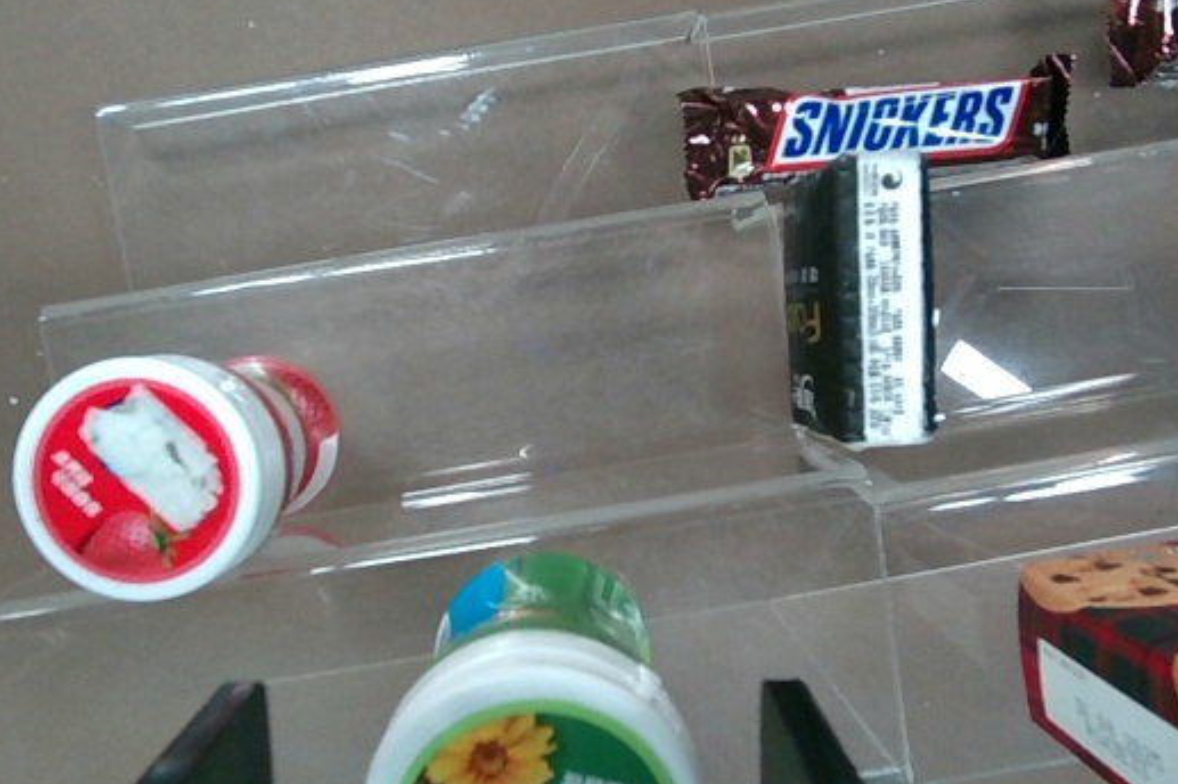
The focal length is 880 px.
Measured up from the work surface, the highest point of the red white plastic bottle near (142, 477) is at seventeen centimetres.
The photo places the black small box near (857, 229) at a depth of twenty-two centimetres.
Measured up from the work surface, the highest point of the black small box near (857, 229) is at fifteen centimetres.
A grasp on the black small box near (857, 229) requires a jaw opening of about four centimetres.
